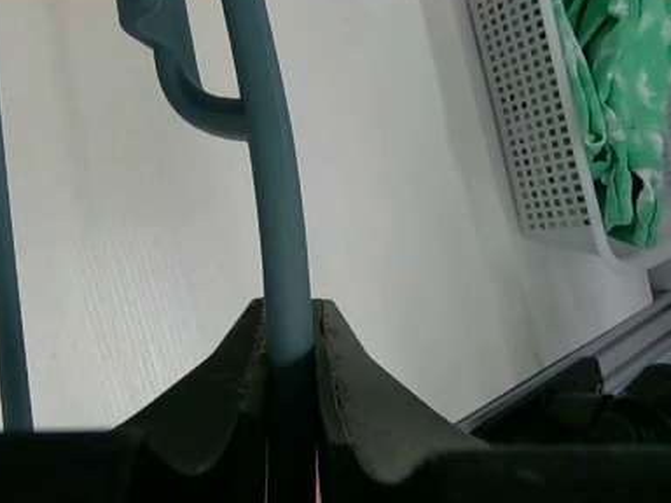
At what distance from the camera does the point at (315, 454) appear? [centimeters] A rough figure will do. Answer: 11 cm, roughly.
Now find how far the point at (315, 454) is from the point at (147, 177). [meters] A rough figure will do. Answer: About 0.37 m, straight-line.
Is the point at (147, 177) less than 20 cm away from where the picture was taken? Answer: No.
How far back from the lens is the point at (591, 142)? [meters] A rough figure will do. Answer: The depth is 0.58 m.
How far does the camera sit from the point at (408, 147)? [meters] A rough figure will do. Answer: 0.61 m from the camera.
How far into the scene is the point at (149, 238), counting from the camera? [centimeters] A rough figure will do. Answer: 44 cm from the camera.
